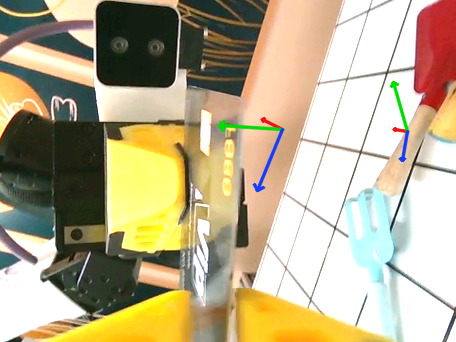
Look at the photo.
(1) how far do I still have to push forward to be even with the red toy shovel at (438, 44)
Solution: Around 298 millimetres forward.
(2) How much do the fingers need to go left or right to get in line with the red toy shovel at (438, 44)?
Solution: It's 217 millimetres to the right.
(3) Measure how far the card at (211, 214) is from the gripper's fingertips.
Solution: The card at (211, 214) is 26 millimetres away.
